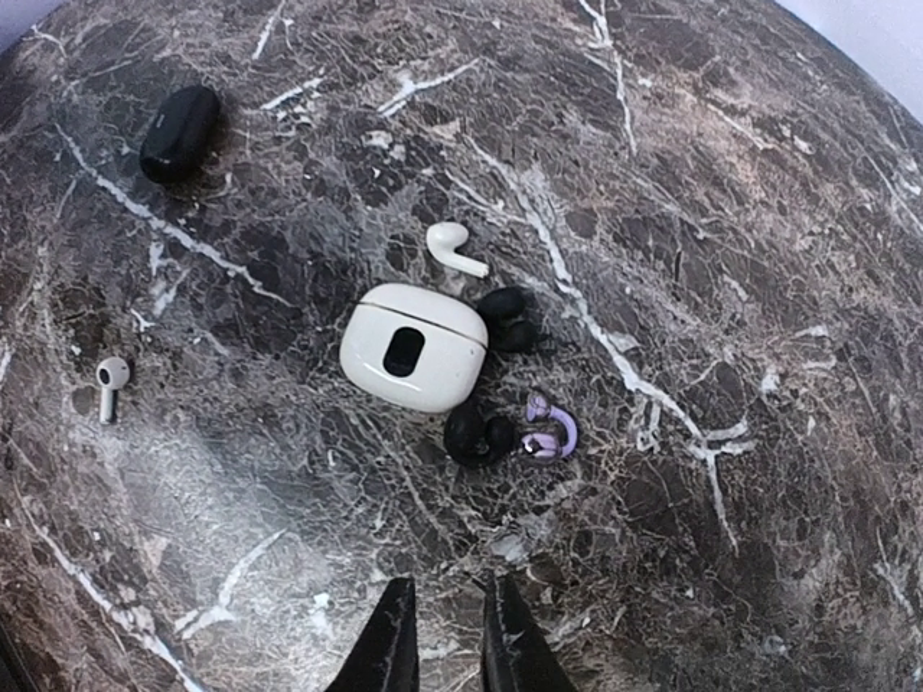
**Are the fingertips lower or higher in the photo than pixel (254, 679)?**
higher

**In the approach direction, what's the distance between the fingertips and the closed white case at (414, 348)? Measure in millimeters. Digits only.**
97

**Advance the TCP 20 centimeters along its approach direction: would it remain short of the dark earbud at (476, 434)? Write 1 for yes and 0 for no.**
0

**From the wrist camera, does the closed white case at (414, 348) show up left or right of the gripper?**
left

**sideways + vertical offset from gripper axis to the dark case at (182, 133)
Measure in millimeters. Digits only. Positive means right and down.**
[-143, -95]

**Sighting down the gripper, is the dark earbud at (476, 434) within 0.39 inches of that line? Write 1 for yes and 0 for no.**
0

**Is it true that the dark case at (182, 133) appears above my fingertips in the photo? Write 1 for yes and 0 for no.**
1

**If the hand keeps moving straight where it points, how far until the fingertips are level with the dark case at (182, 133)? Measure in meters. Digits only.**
0.186

